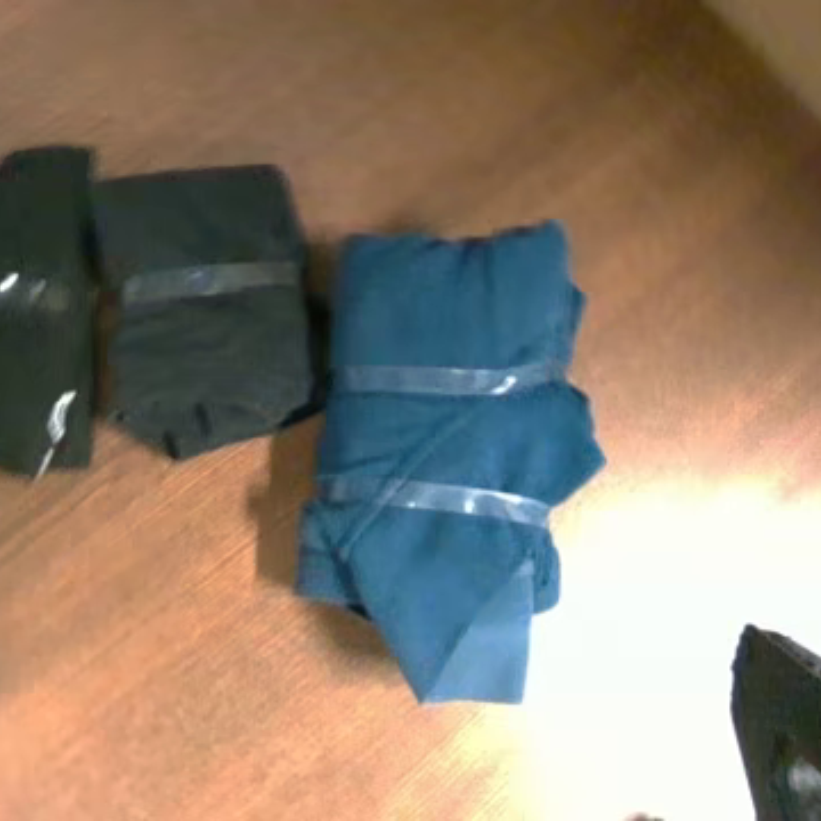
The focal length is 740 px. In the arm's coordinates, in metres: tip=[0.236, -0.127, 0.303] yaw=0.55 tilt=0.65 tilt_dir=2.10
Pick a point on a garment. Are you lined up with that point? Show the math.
Garment: pixel (459, 429)
Going straight down, the gripper lands at: (310, 599)
Gap right in the picture ≈ 0.071 m
Gap up in the picture ≈ 0.081 m
Picture right, in the arm's axes = (cos(yaw), sin(yaw)) = (cos(0.55), sin(0.55)) = (0.853, 0.523)
Picture up, in the arm's axes = (-sin(yaw), cos(yaw)) = (-0.523, 0.853)
Move = gap right × picture right + gap up × picture up = 0.071 × (0.853, 0.523) + 0.081 × (-0.523, 0.853) = (0.018, 0.106) m
Goal = tip + move = (0.236, -0.127) + (0.018, 0.106) = (0.254, -0.021) m
Distance to move = √(0.018² + 0.106²) = 0.108 m
Lined up (within 0.02 m)? 0.108 ≥ 0.02, so no
